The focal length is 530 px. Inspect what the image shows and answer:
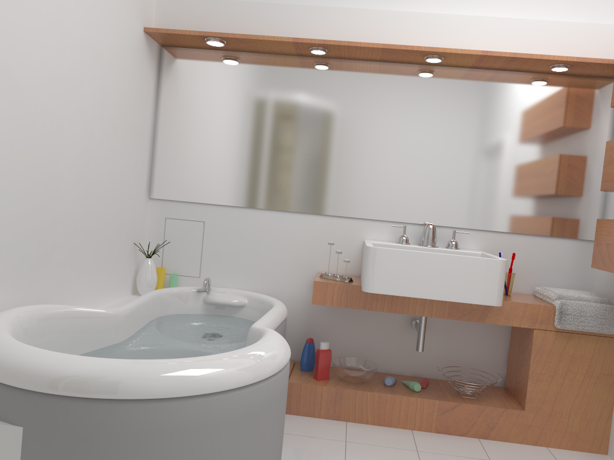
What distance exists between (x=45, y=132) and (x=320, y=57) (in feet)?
5.16

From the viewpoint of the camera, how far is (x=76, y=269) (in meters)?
2.37

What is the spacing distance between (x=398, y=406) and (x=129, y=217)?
1732 mm

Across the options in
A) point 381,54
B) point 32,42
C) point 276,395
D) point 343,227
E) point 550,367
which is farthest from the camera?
point 343,227

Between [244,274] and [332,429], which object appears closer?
[332,429]

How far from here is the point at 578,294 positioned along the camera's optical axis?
8.81ft

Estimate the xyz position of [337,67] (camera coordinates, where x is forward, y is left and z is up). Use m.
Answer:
(3.00, -0.17, 0.92)

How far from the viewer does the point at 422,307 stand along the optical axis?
2.67 metres

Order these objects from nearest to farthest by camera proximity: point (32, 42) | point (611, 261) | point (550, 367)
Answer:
point (32, 42), point (611, 261), point (550, 367)

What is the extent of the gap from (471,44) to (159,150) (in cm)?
183

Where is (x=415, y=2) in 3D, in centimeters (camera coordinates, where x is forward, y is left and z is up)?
(296, -61, 127)

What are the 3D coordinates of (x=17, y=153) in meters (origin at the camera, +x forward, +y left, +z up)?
(1.88, 1.02, 0.27)

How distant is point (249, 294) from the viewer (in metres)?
2.98

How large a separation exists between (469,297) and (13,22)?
2.12 metres

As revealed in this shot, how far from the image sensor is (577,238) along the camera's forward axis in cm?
293

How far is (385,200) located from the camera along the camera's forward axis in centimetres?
301

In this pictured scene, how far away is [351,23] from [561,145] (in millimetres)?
1328

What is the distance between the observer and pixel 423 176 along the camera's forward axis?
2989 millimetres

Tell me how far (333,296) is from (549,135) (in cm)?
149

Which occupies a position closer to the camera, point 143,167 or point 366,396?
point 366,396

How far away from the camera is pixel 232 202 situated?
309cm

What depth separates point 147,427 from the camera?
1308mm
